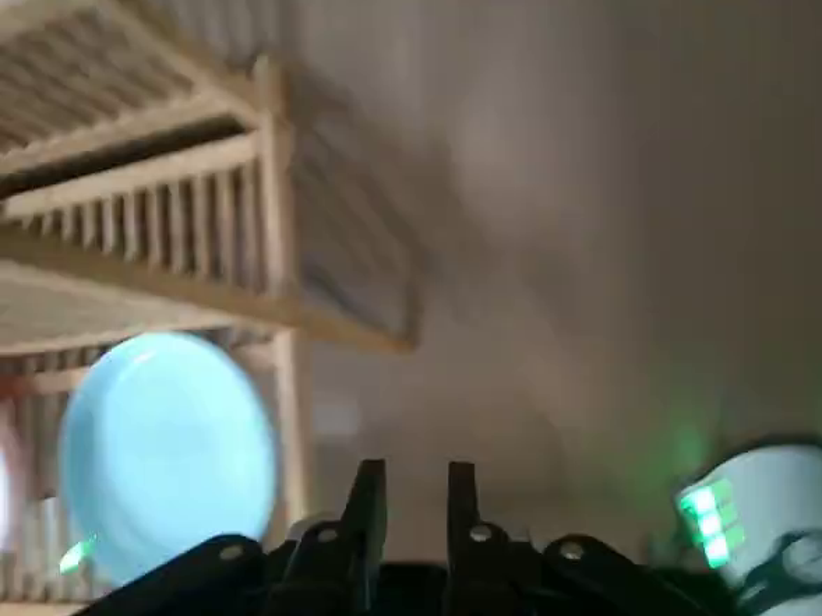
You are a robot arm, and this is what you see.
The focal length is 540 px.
Prompt: Need to know: does aligning with the blue plate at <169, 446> require a leftward move of the jaws? Yes or no?
Response: Yes

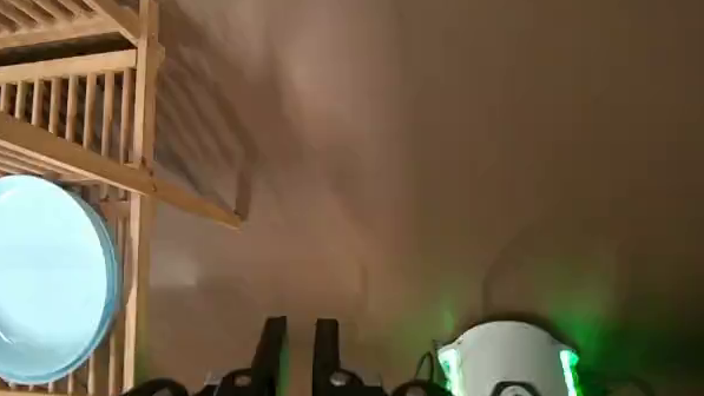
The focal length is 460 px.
Prompt: Need to know: does aligning with the blue plate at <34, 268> require a leftward move of the jaws? Yes or no?
Response: Yes

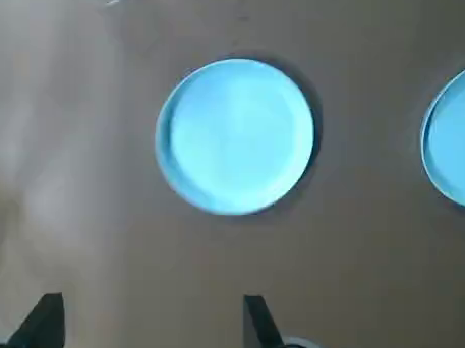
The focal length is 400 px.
Prompt: Need to know: does aligning with the blue plate at <235, 125> require a leftward move of the jaws? Yes or no?
Response: No

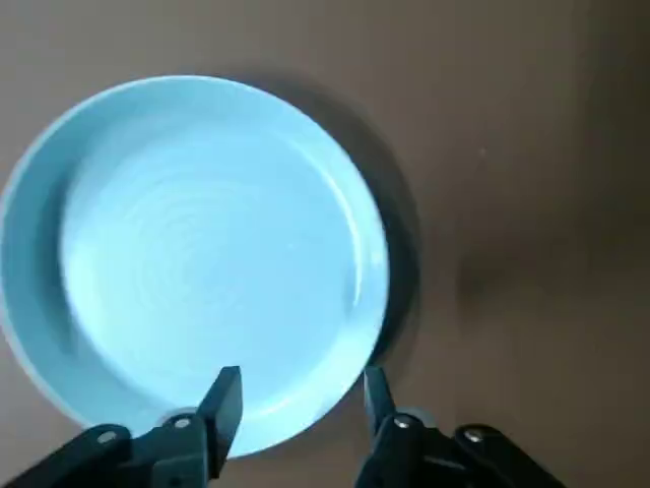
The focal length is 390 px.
Prompt: Need to know: does aligning with the blue plate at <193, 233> require a leftward move of the jaws? Yes or no?
Response: Yes

